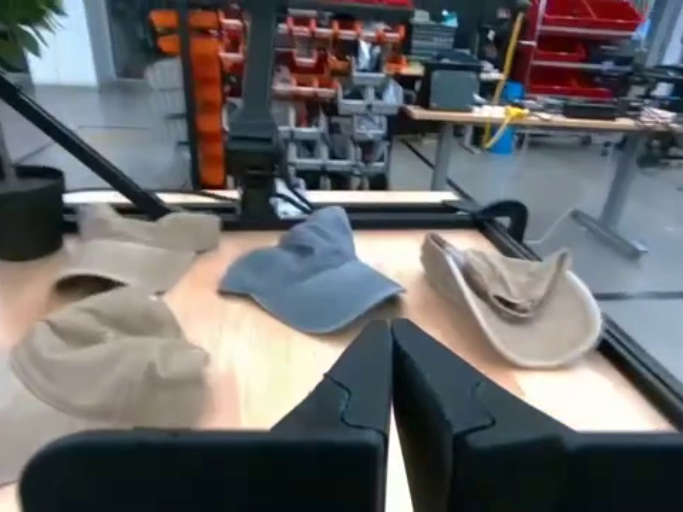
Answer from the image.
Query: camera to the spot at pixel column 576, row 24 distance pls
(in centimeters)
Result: The camera is 402.9 cm from the spot at pixel column 576, row 24.
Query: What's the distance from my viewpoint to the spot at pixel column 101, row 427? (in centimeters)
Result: I'd say 33.6 cm.
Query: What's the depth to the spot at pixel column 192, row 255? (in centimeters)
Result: 61.7 cm or so.
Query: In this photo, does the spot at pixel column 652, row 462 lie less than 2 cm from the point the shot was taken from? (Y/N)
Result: N.
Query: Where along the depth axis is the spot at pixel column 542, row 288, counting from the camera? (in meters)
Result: I'd estimate 0.540 m.
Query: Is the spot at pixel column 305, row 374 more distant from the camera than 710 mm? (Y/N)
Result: N.
